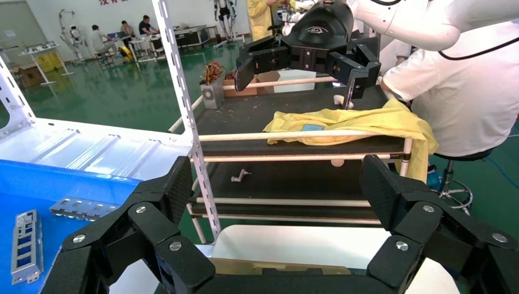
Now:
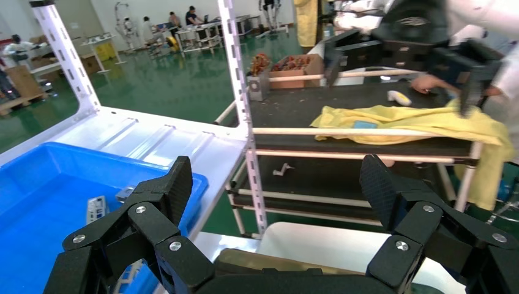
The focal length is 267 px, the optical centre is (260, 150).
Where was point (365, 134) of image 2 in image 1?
[312, 136]
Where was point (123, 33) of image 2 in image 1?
[70, 42]
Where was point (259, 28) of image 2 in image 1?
[216, 38]
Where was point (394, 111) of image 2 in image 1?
[338, 114]
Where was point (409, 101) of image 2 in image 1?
[351, 104]
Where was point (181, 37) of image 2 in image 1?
[135, 47]
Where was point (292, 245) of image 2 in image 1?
[245, 246]
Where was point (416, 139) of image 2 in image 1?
[357, 138]
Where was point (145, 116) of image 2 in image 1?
[87, 126]
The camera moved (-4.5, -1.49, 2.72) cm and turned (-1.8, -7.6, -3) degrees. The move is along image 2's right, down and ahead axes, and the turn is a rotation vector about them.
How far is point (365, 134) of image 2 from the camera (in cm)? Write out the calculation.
Match in image 1: (312, 136)
Lens distortion: small
With the camera's turn undone = (312, 136) rotated by (1.8, 7.6, 3) degrees = (351, 131)
Disparity in x = 351 - 365 = -14 px
Pixels from centre = 351 - 260 = 91 px
Depth = (focal length * move right - pixels from centre * move ahead) / disparity = (267 * (-4.5) - 91 * 2.72) / (-14) = (-1201.5 - 247.52) / (-14) = -1449.02 / (-14) = 103.5 cm
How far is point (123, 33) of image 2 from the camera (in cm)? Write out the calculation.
Match in image 1: (70, 42)
Lens distortion: small
With the camera's turn undone = (70, 42) rotated by (1.8, 7.6, 3) degrees = (122, 33)
Disparity in x = 122 - 123 = -1 px, too small to triangulate
Depth ~ 659.3 cm
